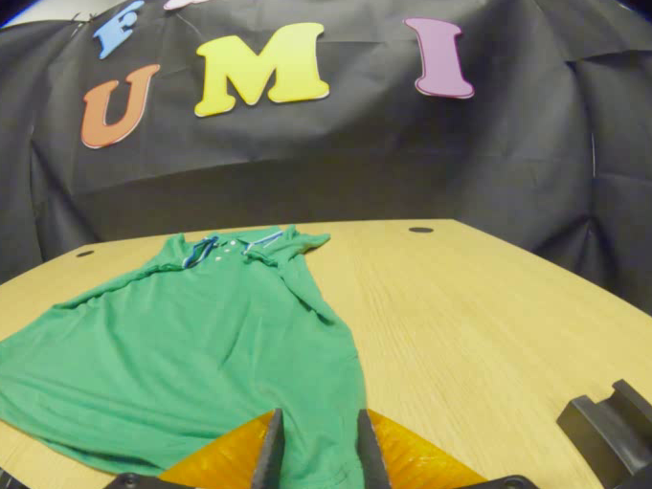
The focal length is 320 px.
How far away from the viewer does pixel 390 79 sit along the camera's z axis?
0.65 meters

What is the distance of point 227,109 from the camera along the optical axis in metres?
0.70

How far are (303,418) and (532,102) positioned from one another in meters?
0.93

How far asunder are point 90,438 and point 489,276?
481 millimetres

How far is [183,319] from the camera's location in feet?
0.97

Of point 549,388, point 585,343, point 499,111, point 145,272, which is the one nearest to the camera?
point 549,388

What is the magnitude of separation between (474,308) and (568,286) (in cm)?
18.7

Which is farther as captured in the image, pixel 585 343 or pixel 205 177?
pixel 205 177

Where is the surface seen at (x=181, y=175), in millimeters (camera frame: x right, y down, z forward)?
(-375, -217, 728)

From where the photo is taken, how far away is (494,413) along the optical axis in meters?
0.15

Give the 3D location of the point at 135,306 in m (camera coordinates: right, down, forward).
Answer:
(-0.238, 0.079, 0.323)

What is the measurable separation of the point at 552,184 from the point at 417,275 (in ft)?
1.93

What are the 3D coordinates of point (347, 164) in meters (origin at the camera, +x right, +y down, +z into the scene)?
(0.051, -0.225, 0.730)

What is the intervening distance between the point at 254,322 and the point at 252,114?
63.1 cm

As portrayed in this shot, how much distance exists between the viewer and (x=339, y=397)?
7.23 inches

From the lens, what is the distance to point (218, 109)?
2.295 feet

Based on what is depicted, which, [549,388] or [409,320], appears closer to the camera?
[549,388]

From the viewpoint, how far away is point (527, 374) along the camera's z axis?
0.18 meters

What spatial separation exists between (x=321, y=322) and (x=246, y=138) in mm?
609

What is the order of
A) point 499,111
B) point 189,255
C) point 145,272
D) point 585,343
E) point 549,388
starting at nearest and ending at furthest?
1. point 549,388
2. point 585,343
3. point 145,272
4. point 189,255
5. point 499,111

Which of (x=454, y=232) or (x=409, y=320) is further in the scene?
(x=454, y=232)

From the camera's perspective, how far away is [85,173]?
0.71 m

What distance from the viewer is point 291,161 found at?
0.73 metres
